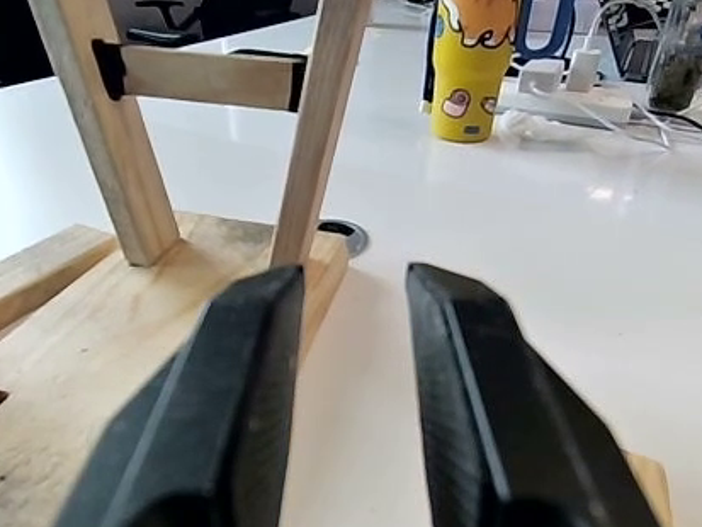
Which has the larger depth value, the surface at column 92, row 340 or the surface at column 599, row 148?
the surface at column 599, row 148

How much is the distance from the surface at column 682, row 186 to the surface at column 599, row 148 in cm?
10.3 centimetres

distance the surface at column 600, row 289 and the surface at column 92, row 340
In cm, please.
30.3 centimetres

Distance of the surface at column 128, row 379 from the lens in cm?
22.8 centimetres

